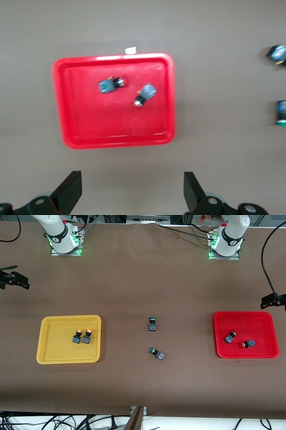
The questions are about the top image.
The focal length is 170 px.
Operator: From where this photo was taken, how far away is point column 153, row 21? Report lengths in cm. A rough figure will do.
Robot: Roughly 48 cm from the viewpoint.
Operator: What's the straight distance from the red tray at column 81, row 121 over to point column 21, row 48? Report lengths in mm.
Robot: About 261 mm apart.
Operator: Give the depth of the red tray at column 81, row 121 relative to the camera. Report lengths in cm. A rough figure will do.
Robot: About 53 cm.
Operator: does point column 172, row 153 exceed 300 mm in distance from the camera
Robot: yes
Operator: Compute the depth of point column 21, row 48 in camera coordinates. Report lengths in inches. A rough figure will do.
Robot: Approximately 19 in.
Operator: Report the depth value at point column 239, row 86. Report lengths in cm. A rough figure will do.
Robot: Its depth is about 52 cm.
